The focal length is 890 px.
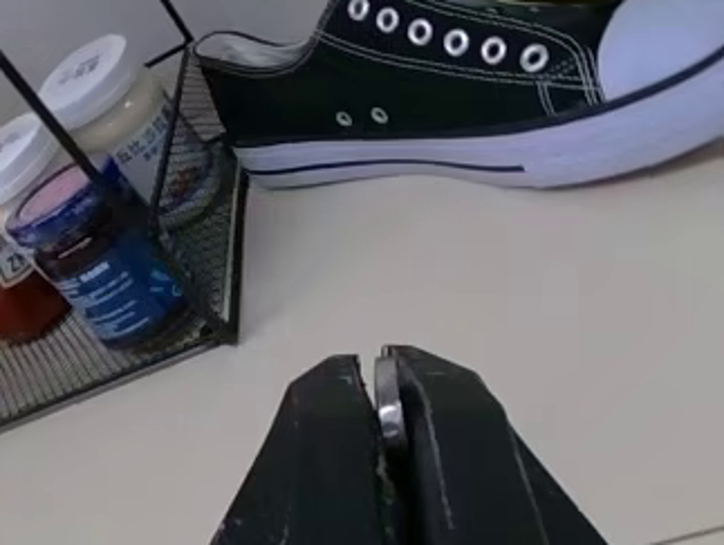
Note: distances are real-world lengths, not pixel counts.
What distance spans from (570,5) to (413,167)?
3.79 inches

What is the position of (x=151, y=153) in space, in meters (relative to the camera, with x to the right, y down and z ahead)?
(-0.106, -0.059, 0.437)

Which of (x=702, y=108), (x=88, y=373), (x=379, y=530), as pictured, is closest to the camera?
(x=379, y=530)

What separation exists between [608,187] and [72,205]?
0.710 ft

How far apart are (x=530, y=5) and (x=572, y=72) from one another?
0.039 meters

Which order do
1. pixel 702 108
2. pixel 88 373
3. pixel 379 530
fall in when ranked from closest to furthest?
pixel 379 530 → pixel 702 108 → pixel 88 373

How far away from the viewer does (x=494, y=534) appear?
0.067 m

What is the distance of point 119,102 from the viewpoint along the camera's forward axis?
42.4cm

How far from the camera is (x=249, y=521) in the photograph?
70 mm

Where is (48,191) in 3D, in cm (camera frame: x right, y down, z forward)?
(-14.0, -3.6, 38.4)

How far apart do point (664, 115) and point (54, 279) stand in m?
0.256

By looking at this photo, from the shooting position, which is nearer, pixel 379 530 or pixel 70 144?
pixel 379 530

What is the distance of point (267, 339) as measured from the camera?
0.382 metres

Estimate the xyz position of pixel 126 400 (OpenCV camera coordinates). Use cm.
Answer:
(-10.8, 5.8, 39.6)

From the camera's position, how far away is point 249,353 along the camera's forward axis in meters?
0.381

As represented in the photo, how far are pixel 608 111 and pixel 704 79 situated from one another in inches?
1.29

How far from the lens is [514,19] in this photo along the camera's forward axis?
1.164ft

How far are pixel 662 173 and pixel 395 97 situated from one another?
11.1 cm

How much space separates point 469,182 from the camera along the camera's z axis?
393mm

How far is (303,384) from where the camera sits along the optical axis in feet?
0.286

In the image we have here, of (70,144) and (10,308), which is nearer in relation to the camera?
(70,144)

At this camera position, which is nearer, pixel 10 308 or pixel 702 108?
pixel 702 108

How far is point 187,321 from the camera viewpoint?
40.8 cm
